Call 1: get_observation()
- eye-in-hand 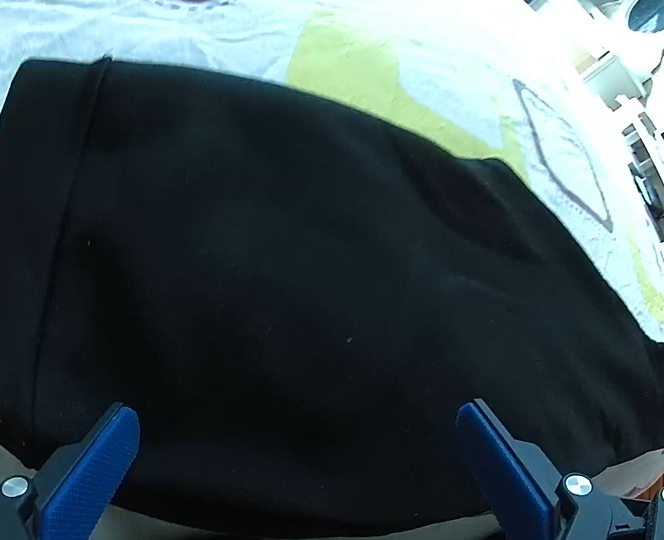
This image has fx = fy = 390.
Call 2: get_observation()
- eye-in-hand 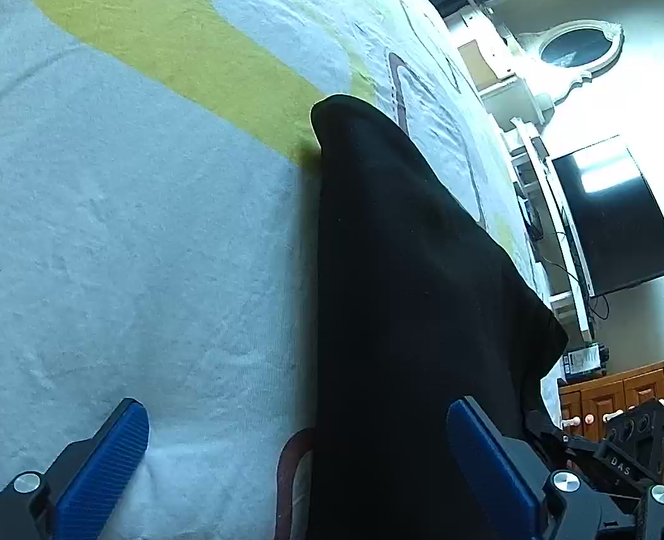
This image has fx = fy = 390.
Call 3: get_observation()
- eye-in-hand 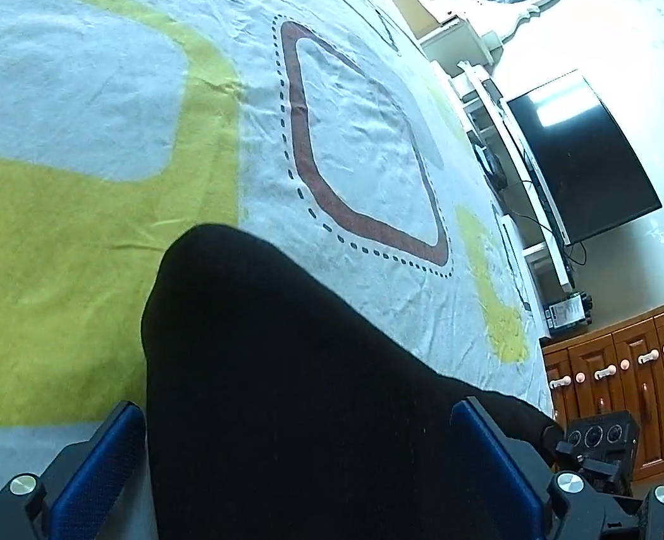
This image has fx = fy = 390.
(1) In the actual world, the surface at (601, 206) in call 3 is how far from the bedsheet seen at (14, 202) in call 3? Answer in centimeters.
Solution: around 185.3 cm
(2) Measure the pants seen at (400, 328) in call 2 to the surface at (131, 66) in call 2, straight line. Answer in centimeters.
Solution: around 15.2 cm
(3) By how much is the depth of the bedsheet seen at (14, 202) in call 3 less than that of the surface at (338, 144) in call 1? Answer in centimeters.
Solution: 9.1 cm
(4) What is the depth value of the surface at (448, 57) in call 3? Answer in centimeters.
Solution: around 199.6 cm
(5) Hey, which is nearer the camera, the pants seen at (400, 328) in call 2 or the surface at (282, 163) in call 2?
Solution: the pants seen at (400, 328) in call 2
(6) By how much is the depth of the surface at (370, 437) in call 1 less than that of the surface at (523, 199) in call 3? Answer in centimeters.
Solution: 152.7 cm
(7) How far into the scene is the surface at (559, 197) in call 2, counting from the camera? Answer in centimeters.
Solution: around 182.0 cm
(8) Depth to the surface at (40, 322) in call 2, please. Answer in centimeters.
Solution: around 7.7 cm
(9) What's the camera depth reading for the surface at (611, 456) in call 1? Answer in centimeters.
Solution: around 23.8 cm
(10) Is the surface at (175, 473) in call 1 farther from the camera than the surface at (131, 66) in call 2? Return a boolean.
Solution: false
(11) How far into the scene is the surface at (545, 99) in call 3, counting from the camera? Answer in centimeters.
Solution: around 168.2 cm
